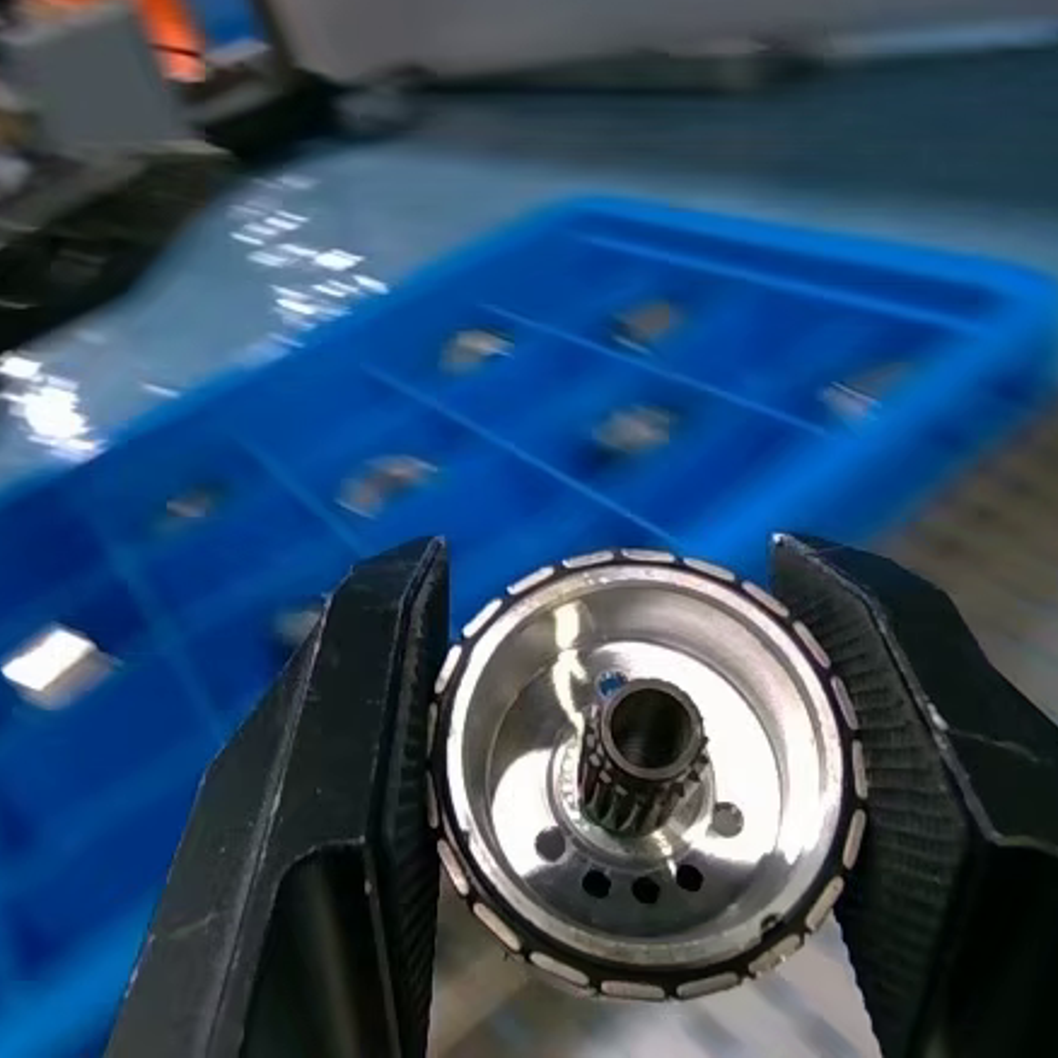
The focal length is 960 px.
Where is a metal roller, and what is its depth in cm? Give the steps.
Position in the image: (643, 776)
Endpoints: (649, 551), (649, 998)
Size in pixels = 998 - 551 = 447 px
Actual size ≈ 3.5 cm
Distance from the camera = focal length * actual size / size in pixels = 960 * 3.5 / 447 = 7.5 cm
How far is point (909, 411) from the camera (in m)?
0.218
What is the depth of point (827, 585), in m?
0.087
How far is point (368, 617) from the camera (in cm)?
8.1
